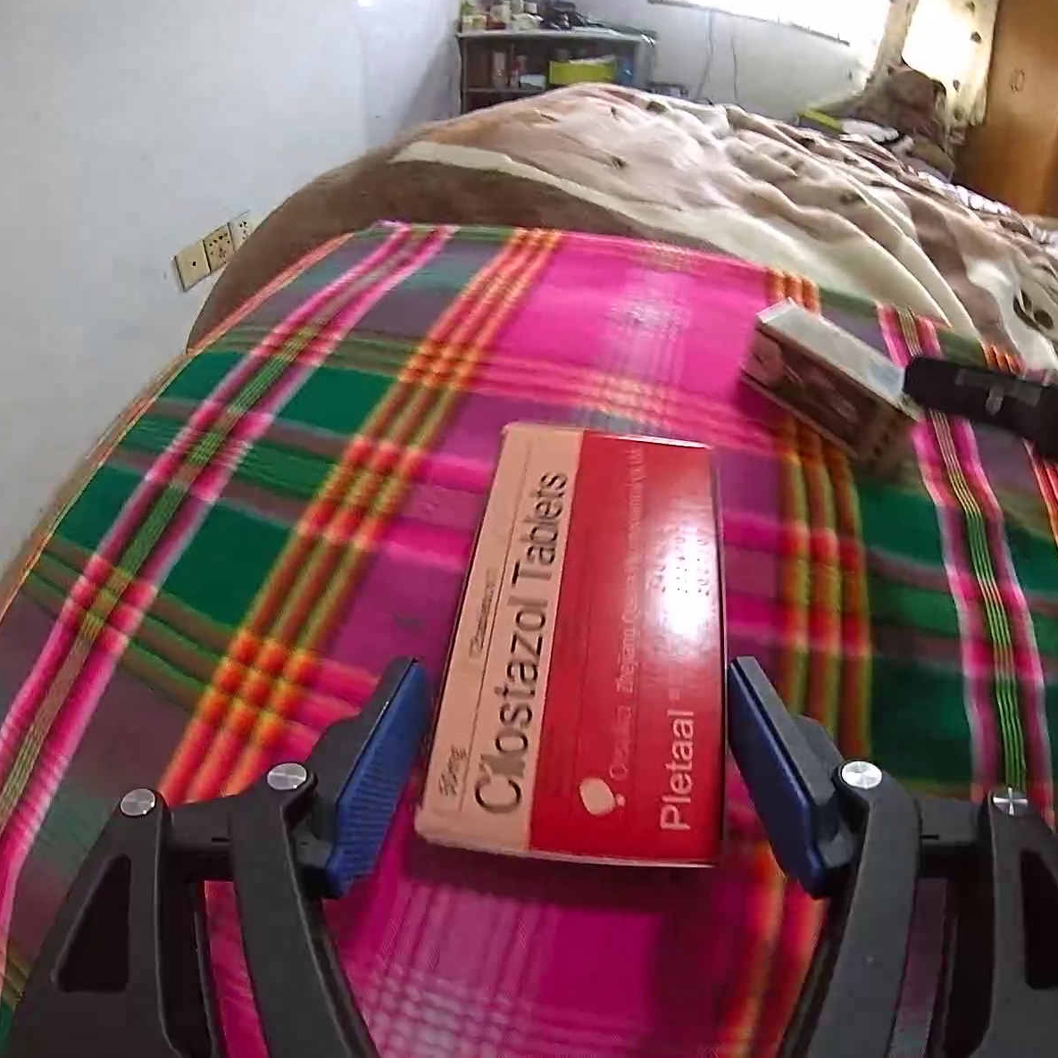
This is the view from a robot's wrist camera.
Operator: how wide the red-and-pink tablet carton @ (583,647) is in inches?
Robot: about 2.2 inches
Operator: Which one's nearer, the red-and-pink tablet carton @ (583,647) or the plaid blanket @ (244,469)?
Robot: the red-and-pink tablet carton
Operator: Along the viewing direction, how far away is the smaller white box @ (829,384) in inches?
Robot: about 6.9 inches
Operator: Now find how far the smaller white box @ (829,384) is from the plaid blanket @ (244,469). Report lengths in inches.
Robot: about 8.0 inches
